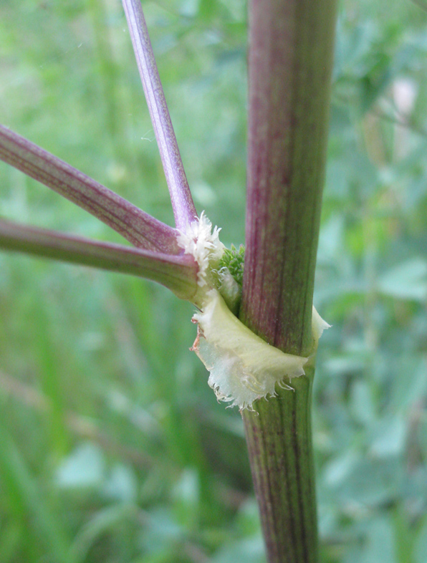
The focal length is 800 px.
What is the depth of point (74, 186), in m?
0.077
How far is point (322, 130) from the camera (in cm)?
6.9
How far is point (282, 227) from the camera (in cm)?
7.3
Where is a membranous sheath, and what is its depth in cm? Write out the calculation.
Position in the image: (231, 337)
Endpoints: (188, 233), (266, 397)
Size in the image = √((266 - 188)² + (397 - 233)²) = 182 px
Real size ≈ 1.8 cm
Depth = focal length × real size / size in the image = 800 × 1.8 / 182 = 7.9 cm
